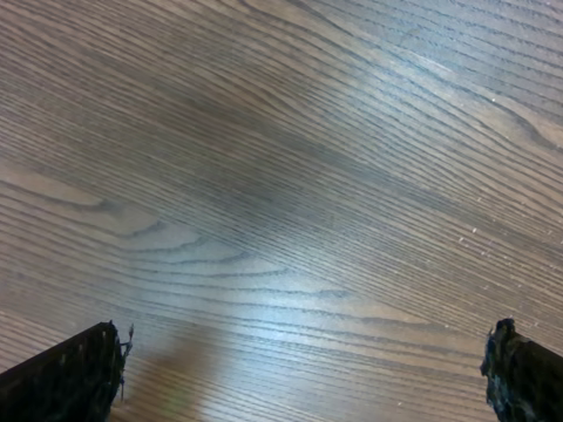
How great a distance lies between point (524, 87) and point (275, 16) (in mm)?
158

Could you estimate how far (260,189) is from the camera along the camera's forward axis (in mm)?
258

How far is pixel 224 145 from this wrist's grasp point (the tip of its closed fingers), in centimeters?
17.8

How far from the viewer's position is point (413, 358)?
0.29m

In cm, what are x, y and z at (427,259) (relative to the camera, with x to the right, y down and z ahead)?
(10.5, 3.5, 26.6)

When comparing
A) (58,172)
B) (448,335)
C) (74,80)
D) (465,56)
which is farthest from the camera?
(448,335)

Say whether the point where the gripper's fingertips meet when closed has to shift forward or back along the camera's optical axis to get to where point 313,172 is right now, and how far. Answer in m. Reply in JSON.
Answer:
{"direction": "forward", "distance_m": 0.156}

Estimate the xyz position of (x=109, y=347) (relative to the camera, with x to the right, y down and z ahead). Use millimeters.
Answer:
(-41, 33, 94)

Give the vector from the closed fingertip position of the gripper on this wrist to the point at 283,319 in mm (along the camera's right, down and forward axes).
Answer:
(-4, 49, 197)

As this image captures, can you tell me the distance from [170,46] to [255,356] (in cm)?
23.1

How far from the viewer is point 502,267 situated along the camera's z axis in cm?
26.4

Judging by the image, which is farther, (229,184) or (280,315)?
(280,315)

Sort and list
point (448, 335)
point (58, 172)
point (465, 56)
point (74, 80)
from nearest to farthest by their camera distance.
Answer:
point (465, 56)
point (74, 80)
point (58, 172)
point (448, 335)

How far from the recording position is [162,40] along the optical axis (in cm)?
23.1

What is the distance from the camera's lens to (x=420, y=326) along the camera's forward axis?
285mm

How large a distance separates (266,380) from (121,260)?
14.9 centimetres

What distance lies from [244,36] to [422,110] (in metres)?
0.12

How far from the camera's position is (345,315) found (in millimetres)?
287

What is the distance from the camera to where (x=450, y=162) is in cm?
24.2

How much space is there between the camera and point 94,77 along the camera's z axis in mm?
242

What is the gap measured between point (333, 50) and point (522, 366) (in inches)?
7.76

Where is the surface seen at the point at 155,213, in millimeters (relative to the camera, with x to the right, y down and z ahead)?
(-86, 2, 269)

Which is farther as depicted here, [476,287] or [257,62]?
[476,287]

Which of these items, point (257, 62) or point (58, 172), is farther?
point (58, 172)

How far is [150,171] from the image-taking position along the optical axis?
10.21 inches

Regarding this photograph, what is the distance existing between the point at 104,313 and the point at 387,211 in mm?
226

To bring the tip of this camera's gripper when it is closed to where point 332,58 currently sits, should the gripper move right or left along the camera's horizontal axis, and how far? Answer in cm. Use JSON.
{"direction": "right", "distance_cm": 2.5}
